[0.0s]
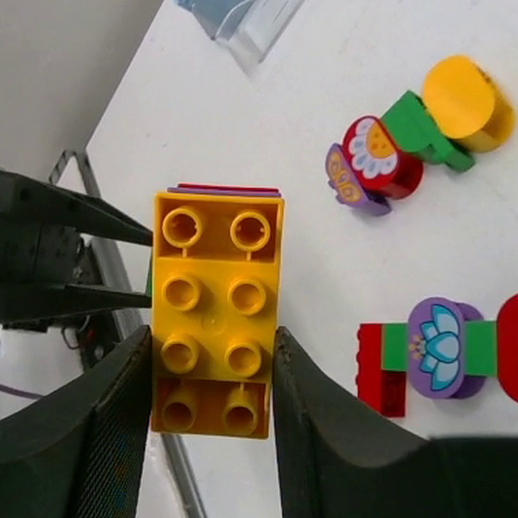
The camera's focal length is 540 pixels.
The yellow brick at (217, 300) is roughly 3 centimeters across.
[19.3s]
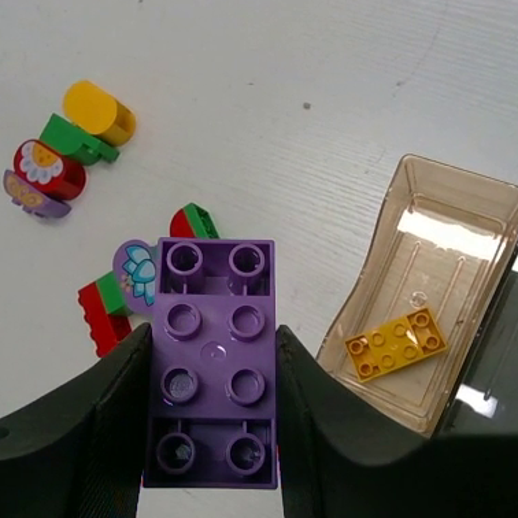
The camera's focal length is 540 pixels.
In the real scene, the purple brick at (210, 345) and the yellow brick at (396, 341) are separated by 26 centimeters, point to point.
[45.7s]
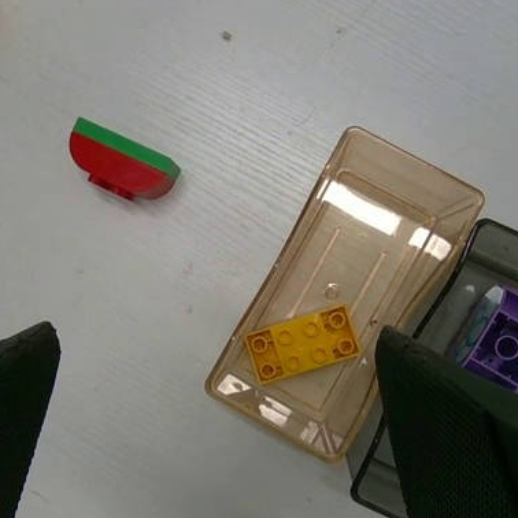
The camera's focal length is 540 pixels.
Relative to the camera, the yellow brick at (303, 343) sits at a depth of 32 centimeters.
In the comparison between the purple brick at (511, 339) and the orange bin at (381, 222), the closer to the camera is the purple brick.
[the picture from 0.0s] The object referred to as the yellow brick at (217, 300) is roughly 6 centimeters long.
